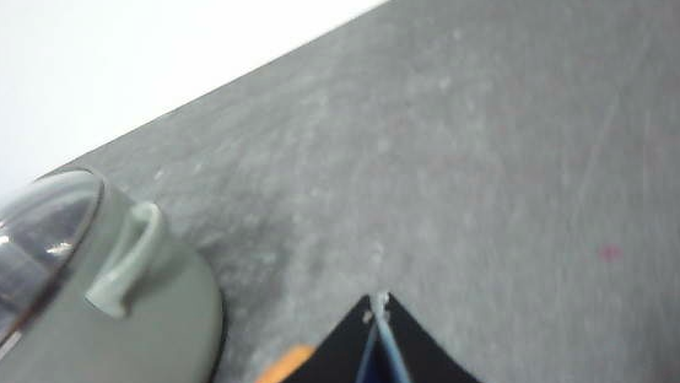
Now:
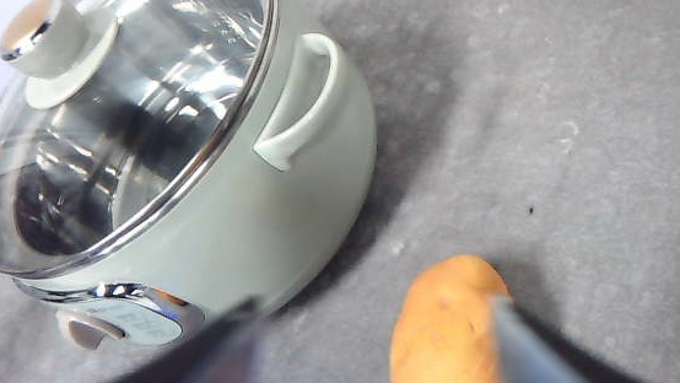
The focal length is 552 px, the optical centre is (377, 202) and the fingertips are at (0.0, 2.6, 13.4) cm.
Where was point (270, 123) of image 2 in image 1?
[101, 276]
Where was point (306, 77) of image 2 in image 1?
[133, 238]
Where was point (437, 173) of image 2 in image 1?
[280, 319]
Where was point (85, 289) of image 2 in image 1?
out of view
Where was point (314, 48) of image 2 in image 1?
[140, 216]
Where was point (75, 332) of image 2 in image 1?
out of view
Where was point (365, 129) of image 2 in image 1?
[206, 292]
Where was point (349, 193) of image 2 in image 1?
[196, 354]
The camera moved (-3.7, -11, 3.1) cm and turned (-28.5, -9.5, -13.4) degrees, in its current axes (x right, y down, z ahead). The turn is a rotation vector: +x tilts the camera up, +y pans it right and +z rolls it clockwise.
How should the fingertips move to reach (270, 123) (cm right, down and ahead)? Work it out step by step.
Match in image 1: (101, 276)
Lens distortion: small
Without the rotation = (101, 276) rotated by (28.5, 9.5, 13.4) degrees = (214, -61)
Disparity in y = -61 - 123 = -184 px
Pixels from centre = -61 - 202 = -263 px
Depth = (focal length · move down - pixels from centre · move ahead) / disparity = (552 · (-11) - (-263) · 3.1) / (-184) = (-6072 - (-815.3)) / (-184) = -5256.7 / (-184) = 28.6 cm
Right of the camera = (x - centre x) · depth / focal length = (270 - 377) · 28.6 / 552 = -5.5 cm
Down from the camera = (y - centre y) · depth / focal length = (123 - 202) · 28.6 / 552 = -4.1 cm
From the fingertips = (right, down, depth) - fingertips = (-5.5, -4.1, 28.6) - (0.0, 2.6, 13.4) = (-5.5, -6.7, 15.2) cm
Between the fingers? no
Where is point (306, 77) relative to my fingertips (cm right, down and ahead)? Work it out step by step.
Match in image 1: (133, 238)
Lens distortion: small
Without the rotation = (133, 238) rotated by (28.5, 9.5, 13.4) degrees = (247, -98)
Disparity in y = -98 - 77 = -175 px
Pixels from centre = -98 - 202 = -300 px
Depth = (focal length · move down - pixels from centre · move ahead) / disparity = (552 · (-11) - (-300) · 3.1) / (-175) = (-6072 - (-930)) / (-175) = -5142 / (-175) = 29.4 cm
Right of the camera = (x - centre x) · depth / focal length = (306 - 377) · 29.4 / 552 = -3.8 cm
Down from the camera = (y - centre y) · depth / focal length = (77 - 202) · 29.4 / 552 = -6.7 cm
From the fingertips = (right, down, depth) - fingertips = (-3.8, -6.7, 29.4) - (0.0, 2.6, 13.4) = (-3.8, -9.3, 16.0) cm
Between the fingers? no
